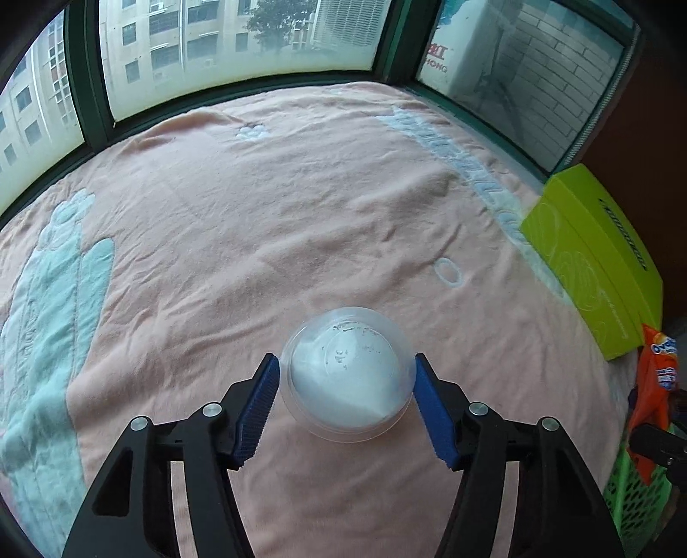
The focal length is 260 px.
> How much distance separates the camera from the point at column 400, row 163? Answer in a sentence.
From the lens, the point at column 400, row 163 is about 26.6 centimetres away.
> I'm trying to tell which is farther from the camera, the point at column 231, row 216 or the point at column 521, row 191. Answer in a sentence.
Measured from the camera, the farther of the point at column 231, row 216 and the point at column 521, row 191 is the point at column 521, row 191.
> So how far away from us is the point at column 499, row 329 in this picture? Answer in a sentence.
The point at column 499, row 329 is at a depth of 18.0 centimetres.
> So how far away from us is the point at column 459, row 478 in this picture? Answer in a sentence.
The camera is separated from the point at column 459, row 478 by 12.3 centimetres.
